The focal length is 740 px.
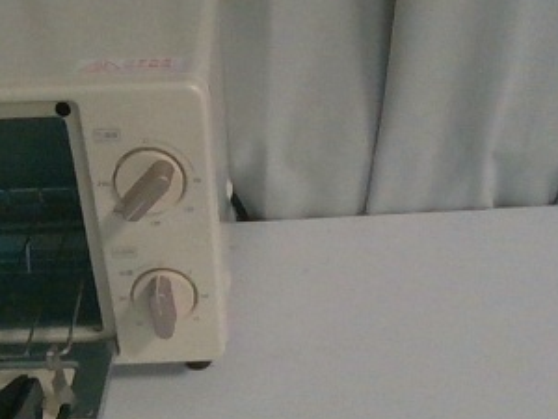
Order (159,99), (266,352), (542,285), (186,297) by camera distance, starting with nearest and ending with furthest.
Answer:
(159,99), (186,297), (266,352), (542,285)

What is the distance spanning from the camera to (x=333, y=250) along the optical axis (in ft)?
1.923

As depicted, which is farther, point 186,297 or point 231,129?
point 231,129

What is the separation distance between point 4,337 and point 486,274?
343 millimetres

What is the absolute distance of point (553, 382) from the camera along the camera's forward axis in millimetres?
458

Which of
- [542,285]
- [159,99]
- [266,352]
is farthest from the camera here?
[542,285]

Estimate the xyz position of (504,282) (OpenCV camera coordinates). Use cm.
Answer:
(16.6, 5.4, 55.1)

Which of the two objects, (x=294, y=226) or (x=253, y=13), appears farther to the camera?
(x=294, y=226)

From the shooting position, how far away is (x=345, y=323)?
50.9cm

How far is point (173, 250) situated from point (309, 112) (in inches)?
8.19

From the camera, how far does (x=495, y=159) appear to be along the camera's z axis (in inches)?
23.63

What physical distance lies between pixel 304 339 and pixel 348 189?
165 millimetres

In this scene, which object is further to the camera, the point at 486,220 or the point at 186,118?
the point at 486,220

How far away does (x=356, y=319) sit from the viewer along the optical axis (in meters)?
0.511

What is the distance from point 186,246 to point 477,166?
0.292m

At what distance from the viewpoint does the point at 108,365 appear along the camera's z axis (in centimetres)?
42.5

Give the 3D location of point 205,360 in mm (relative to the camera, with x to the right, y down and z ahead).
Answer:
(-45, 91, 448)

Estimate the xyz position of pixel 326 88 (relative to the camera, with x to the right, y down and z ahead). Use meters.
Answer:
(0.035, -0.091, 0.559)

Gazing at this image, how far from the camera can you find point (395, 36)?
20.82 inches

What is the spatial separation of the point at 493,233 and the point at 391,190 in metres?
0.089

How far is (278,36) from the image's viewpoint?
1.735 feet

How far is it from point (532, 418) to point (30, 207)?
0.367 m

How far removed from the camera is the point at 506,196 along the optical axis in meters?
0.628
